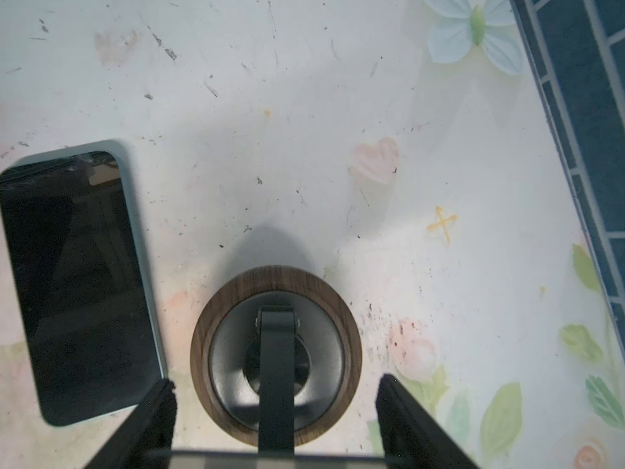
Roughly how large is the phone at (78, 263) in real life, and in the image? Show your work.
Physical span ≈ 14.7 cm
Edges: (57, 158), (108, 412)
Span in pixels = sqrt((108 - 57)^2 + (412 - 158)^2) = 259 px
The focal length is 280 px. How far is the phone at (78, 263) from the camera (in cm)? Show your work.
Distance from the camera = focal length * physical span / span in pixels = 280 * 14.7 / 259 = 15.9 cm
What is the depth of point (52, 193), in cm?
17.1
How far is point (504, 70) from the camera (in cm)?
23.2
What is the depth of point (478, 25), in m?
0.231
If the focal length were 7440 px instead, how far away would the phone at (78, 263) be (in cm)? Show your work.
Distance from the camera = focal length * physical span / span in pixels = 7440 * 14.7 / 259 = 422.3 cm
